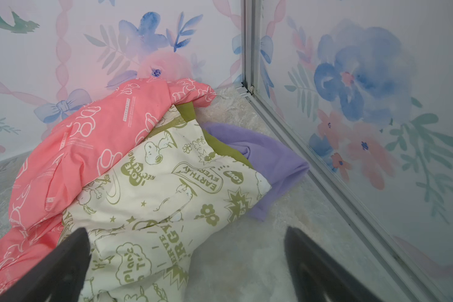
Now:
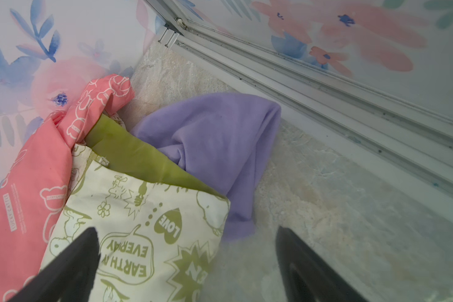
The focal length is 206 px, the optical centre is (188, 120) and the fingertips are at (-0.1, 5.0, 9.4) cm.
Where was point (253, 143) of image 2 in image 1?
[286, 174]
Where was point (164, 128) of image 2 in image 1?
[227, 136]
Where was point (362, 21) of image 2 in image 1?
[372, 150]
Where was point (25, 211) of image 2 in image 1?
[134, 116]
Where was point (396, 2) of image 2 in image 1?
[390, 148]
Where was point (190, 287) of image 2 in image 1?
[237, 209]
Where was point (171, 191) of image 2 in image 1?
[237, 163]
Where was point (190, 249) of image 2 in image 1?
[241, 194]
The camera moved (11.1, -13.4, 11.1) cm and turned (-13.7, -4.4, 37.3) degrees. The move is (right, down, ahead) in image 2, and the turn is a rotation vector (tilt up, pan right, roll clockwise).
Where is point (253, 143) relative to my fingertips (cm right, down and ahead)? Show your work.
In image 1: (286, 174)
Lens distortion: small
Without the rotation = (286, 174) rotated by (13.7, 4.4, -37.3) degrees = (303, 50)
Parallax in y = 50 - 143 = -93 px
Pixels from centre = 50 - 120 = -70 px
Depth = (focal length * move down - pixels from centre * move ahead) / parallax = (206 * (-13.4) - (-70) * 11.1) / (-93) = (-2760.4 - (-777)) / (-93) = -1983.4 / (-93) = 21.3 cm
Right of the camera: about 6.7 cm
Down from the camera: about 2.2 cm
Offset = (right, down, depth) - fingertips = (6.7, 2.2, 21.3) - (-0.1, 5.0, 9.4) = (6.8, -2.8, 11.9) cm
Between the fingers? no
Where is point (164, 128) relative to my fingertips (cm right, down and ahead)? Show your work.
In image 1: (227, 136)
Lens distortion: small
Without the rotation = (227, 136) rotated by (13.7, 4.4, -37.3) degrees = (230, 56)
Parallax in y = 56 - 128 = -72 px
Pixels from centre = 56 - 120 = -64 px
Depth = (focal length * move down - pixels from centre * move ahead) / parallax = (206 * (-13.4) - (-64) * 11.1) / (-72) = (-2760.4 - (-710.4)) / (-72) = -2050 / (-72) = 28.5 cm
Right of the camera = (x - centre x) * depth / focal length = (164 - 188) * 28.5 / 206 = -3.3 cm
Down from the camera = (y - centre y) * depth / focal length = (128 - 120) * 28.5 / 206 = 1.1 cm
Offset = (right, down, depth) - fingertips = (-3.3, 1.1, 28.5) - (-0.1, 5.0, 9.4) = (-3.2, -3.9, 19.1) cm
Between the fingers? no
